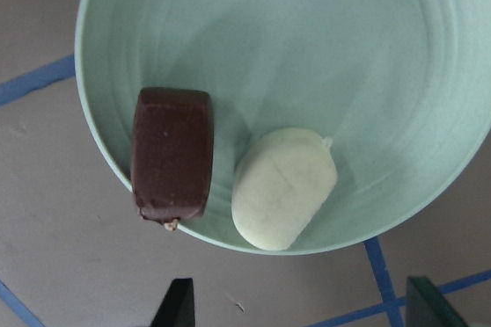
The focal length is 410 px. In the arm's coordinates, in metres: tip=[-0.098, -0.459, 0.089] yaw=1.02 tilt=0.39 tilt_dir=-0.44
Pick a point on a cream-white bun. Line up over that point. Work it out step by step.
Cream-white bun: pixel (283, 188)
Going straight down, the gripper lands at: (286, 215)
Gap right in the image ≈ -0.001 m
Gap up in the image ≈ 0.015 m
Image right, in the arm's axes = (cos(yaw), sin(yaw)) = (cos(1.02), sin(1.02)) = (0.523, 0.852)
Image up, in the arm's axes = (-sin(yaw), cos(yaw)) = (-0.852, 0.523)
Move = gap right × image right + gap up × image up = -0.001 × (0.523, 0.852) + 0.015 × (-0.852, 0.523) = (-0.013, 0.007) m
New position = tip + move = (-0.098, -0.459) + (-0.013, 0.007) = (-0.111, -0.452) m
Distance to move = √((-0.013)² + 0.007²) = 0.015 m
Lined up before the move (within 0.02 m)? 0.015 < 0.02, so yes
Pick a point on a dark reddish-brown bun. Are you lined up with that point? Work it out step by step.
Dark reddish-brown bun: pixel (172, 155)
Going straight down, the gripper lands at: (286, 215)
Gap right in the image ≈ -0.052 m
Gap up in the image ≈ 0.037 m
Image right, in the arm's axes = (cos(yaw), sin(yaw)) = (cos(1.02), sin(1.02)) = (0.523, 0.852)
Image up, in the arm's axes = (-sin(yaw), cos(yaw)) = (-0.852, 0.523)
Move = gap right × image right + gap up × image up = -0.052 × (0.523, 0.852) + 0.037 × (-0.852, 0.523) = (-0.059, -0.025) m
New position = tip + move = (-0.098, -0.459) + (-0.059, -0.025) = (-0.157, -0.484) m
Distance to move = √((-0.059)² + (-0.025)²) = 0.064 m
Lined up (within 0.02 m)? 0.064 ≥ 0.02, so no
